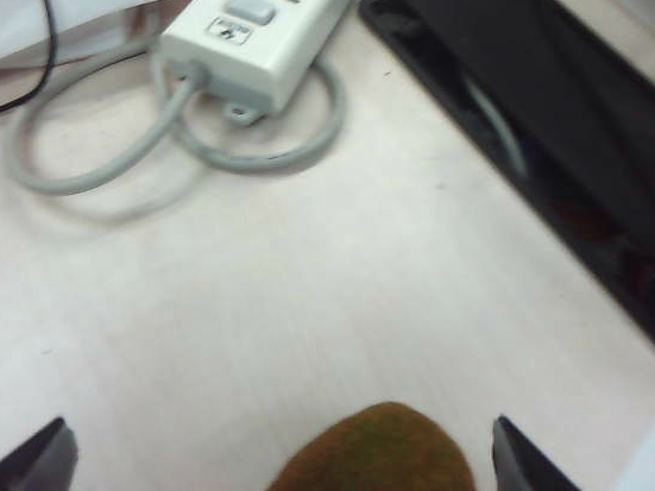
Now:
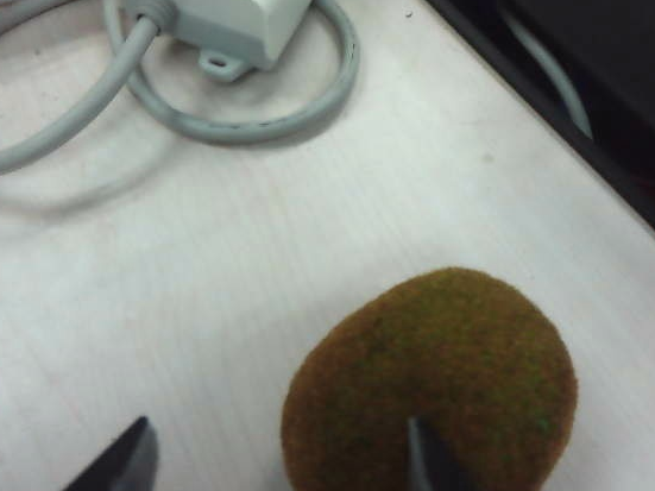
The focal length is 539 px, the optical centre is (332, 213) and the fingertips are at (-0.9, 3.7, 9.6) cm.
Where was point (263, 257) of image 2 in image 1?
[267, 258]
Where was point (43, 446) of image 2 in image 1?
[105, 387]
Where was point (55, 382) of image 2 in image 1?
[114, 343]
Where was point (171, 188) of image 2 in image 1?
[200, 205]
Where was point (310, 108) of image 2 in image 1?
[307, 146]
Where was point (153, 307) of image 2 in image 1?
[185, 293]
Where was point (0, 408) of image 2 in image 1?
[75, 361]
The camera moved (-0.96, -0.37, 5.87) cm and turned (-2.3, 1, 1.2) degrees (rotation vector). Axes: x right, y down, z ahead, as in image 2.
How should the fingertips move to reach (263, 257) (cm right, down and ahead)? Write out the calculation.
Same point in image 1: (267, 258)
Lens distortion: small
With the camera's turn undone = (267, 258) rotated by (2.3, -1, -1.2) degrees = (258, 238)
Disparity in y = 238 - 257 = -19 px
Pixels from centre = 238 - 213 = 25 px
Depth = (focal length × move down - pixels from centre × move ahead) / disparity = (539 × (-0.37) - 25 × 5.87) / (-19) = (-199.43 - 146.75) / (-19) = -346.18 / (-19) = 18.2 cm
Right of the camera = (x - centre x) × depth / focal length = (263 - 332) × 18.2 / 539 = -2.3 cm
Down from the camera = (y - centre y) × depth / focal length = (257 - 213) × 18.2 / 539 = 1.5 cm
From the fingertips = (right, down, depth) - fingertips = (-2.3, 1.5, 18.2) - (-0.9, 3.7, 9.6) = (-1.4, -2.2, 8.6) cm
Between the fingers? no
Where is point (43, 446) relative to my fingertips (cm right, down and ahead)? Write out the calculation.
Same point in image 1: (105, 387)
Lens distortion: small
With the camera's turn undone = (105, 387) rotated by (2.3, -1, -1.2) degrees = (100, 369)
Disparity in y = 369 - 446 = -77 px
Pixels from centre = 369 - 213 = 156 px
Depth = (focal length × move down - pixels from centre × move ahead) / disparity = (539 × (-0.37) - 156 × 5.87) / (-77) = (-199.43 - 915.72) / (-77) = -1115.15 / (-77) = 14.5 cm
Right of the camera = (x - centre x) × depth / focal length = (43 - 332) × 14.5 / 539 = -7.8 cm
Down from the camera = (y - centre y) × depth / focal length = (446 - 213) × 14.5 / 539 = 6.3 cm
From the fingertips = (right, down, depth) - fingertips = (-7.8, 6.3, 14.5) - (-0.9, 3.7, 9.6) = (-6.9, 2.6, 4.9) cm
Between the fingers? no
